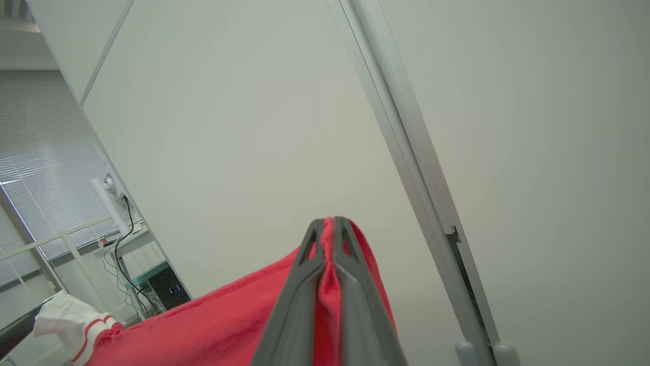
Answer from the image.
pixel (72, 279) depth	2.21 m
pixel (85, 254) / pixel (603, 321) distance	3.32 m
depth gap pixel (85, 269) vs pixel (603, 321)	1.97 m
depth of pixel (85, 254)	2.30 m
